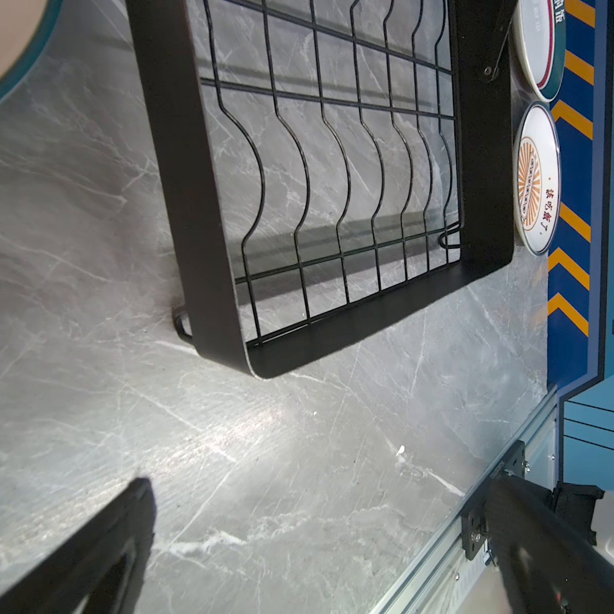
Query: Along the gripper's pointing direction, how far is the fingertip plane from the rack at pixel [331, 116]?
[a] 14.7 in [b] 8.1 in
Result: b
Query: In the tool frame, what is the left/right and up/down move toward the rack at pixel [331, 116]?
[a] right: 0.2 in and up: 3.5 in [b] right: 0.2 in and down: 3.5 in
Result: a
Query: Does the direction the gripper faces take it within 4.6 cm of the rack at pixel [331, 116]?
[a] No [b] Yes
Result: a
